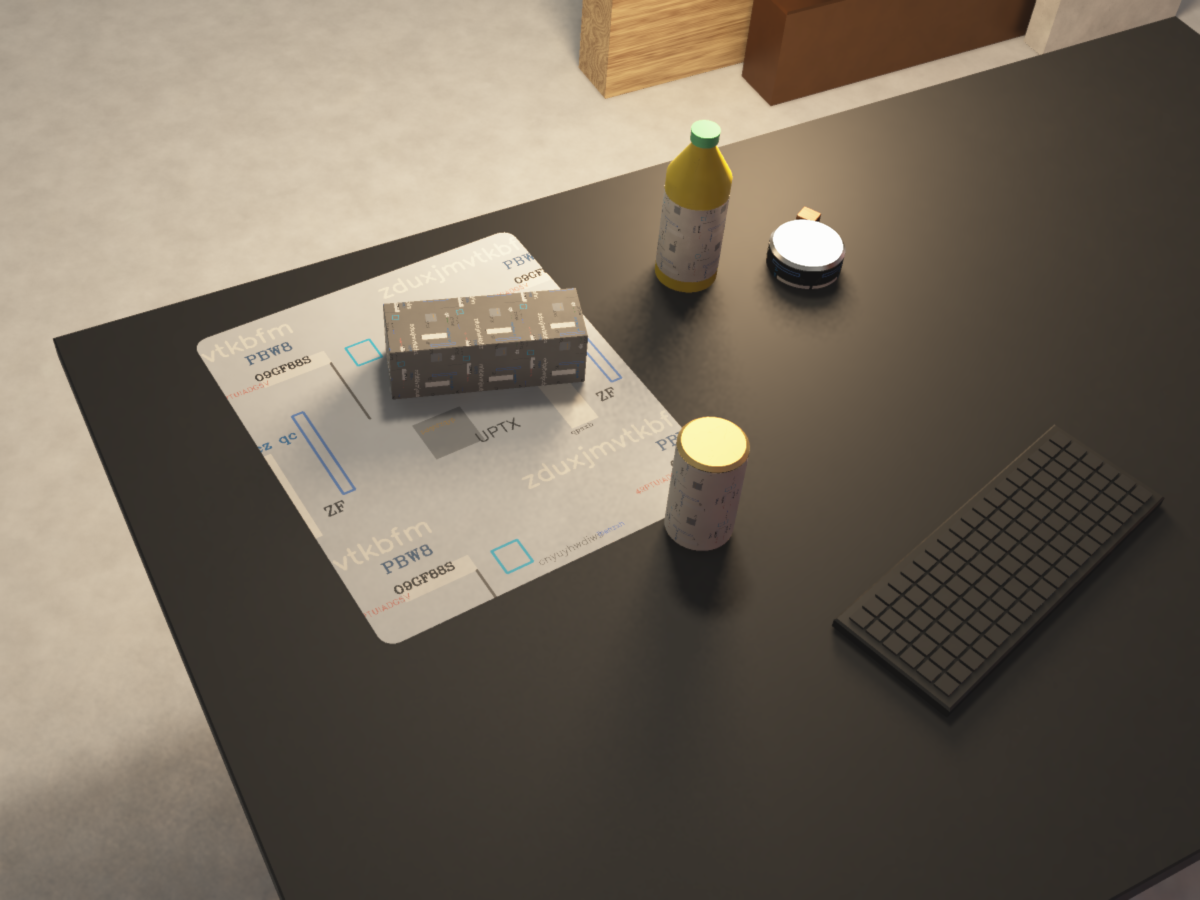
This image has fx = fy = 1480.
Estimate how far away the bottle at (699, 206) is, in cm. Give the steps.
True size ~ 6.7 cm
Edge pixels: (663, 201), (726, 210)
Size in pixels = sqrt((726 - 663)**2 + (210 - 201)**2) = 64 px
Distance = focal length * true size / size in pixels = 1480 * 6.7 / 64 = 154.9 cm
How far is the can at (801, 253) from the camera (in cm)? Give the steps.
True size ~ 8.2 cm
Edge pixels: (768, 247), (842, 262)
Size in pixels = sqrt((842 - 768)**2 + (262 - 247)**2) = 76 px
Distance = focal length * true size / size in pixels = 1480 * 8.2 / 76 = 159.7 cm
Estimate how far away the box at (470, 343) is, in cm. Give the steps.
True size ~ 20.0 cm
Edge pixels: (386, 351), (587, 333)
Size in pixels = sqrt((587 - 386)**2 + (351 - 333)**2) = 202 px
Distance = focal length * true size / size in pixels = 1480 * 20.0 / 202 = 146.5 cm
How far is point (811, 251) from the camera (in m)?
1.64
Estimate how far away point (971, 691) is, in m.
1.30
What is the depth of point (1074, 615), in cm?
137.4
